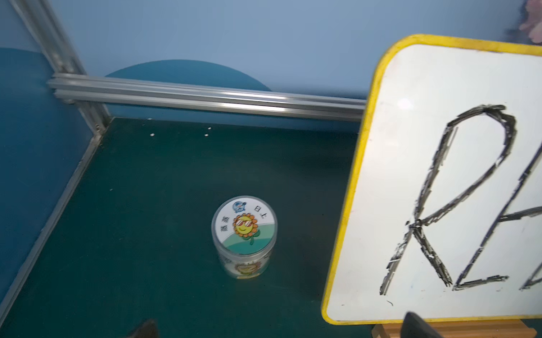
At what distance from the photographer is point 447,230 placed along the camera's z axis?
227mm

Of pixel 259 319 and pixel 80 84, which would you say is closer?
pixel 259 319

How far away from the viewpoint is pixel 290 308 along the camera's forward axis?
12.66 inches

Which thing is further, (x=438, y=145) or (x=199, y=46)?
(x=199, y=46)

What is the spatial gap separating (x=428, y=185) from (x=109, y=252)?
409 millimetres

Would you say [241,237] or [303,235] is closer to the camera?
[241,237]

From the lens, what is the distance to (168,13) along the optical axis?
0.400m

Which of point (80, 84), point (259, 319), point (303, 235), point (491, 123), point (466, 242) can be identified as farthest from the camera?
point (80, 84)

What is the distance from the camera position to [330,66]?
1.512 feet

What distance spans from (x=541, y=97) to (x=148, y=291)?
17.64 inches

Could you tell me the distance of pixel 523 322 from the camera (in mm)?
332

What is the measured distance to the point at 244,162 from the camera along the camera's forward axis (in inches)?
18.47

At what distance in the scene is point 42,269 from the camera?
33.0 centimetres

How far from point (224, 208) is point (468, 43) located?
0.272 m

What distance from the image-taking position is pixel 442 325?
0.907 ft

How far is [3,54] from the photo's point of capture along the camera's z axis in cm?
35.9

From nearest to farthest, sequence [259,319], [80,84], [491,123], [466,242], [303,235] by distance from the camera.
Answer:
[491,123] → [466,242] → [259,319] → [303,235] → [80,84]

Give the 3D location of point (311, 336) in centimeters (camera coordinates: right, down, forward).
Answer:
(5.3, 20.6, 30.4)

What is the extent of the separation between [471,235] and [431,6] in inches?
13.64

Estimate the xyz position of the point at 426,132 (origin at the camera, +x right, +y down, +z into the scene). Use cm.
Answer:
(12.2, -2.6, 18.7)

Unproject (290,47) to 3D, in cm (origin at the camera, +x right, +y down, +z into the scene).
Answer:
(3.5, -19.8, 43.6)

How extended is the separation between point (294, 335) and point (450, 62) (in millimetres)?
318

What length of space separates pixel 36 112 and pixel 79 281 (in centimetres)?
26.9
